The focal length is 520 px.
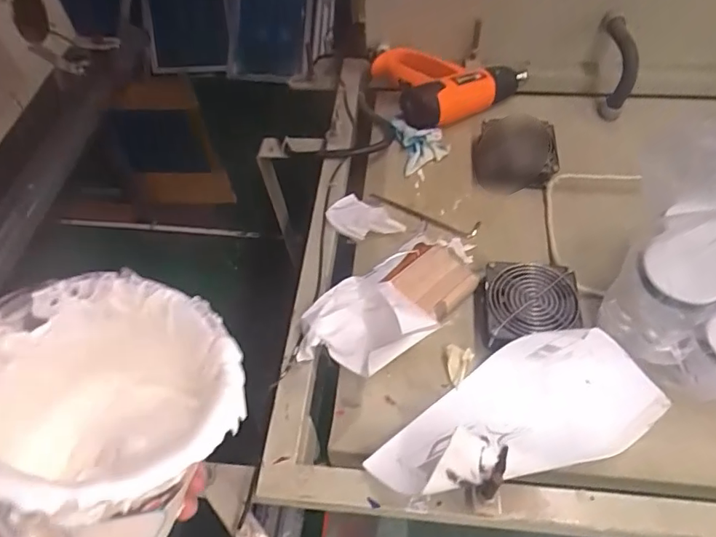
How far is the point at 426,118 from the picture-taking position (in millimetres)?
896

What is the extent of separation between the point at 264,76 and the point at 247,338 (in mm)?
1367

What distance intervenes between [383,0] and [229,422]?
0.90 metres

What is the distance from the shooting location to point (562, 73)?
1018mm

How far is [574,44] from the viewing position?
0.98 meters

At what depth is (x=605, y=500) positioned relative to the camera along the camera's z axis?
22.60 inches

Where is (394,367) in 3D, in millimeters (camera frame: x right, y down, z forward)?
(48, 131, 690)

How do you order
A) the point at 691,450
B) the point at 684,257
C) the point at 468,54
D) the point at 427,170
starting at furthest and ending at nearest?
the point at 468,54, the point at 427,170, the point at 691,450, the point at 684,257

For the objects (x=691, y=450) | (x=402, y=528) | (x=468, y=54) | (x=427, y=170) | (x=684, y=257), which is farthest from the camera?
(x=468, y=54)

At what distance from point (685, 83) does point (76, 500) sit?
114.5cm

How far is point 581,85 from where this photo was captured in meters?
1.03

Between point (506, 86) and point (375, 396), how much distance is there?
24.81 inches

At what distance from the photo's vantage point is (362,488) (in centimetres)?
58.6

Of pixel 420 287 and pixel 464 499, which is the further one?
pixel 420 287

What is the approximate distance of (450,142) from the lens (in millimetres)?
912

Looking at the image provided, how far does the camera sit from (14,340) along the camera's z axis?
0.796ft

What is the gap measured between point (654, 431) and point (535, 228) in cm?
30.9

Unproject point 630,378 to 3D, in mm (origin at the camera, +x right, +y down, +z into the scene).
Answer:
(336, 135, 644)

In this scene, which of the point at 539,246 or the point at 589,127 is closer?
the point at 539,246

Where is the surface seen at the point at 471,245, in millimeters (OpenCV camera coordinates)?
(174, -35, 796)

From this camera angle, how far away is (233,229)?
2.01 meters

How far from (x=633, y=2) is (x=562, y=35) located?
0.12 metres

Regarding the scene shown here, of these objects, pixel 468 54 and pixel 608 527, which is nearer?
pixel 608 527
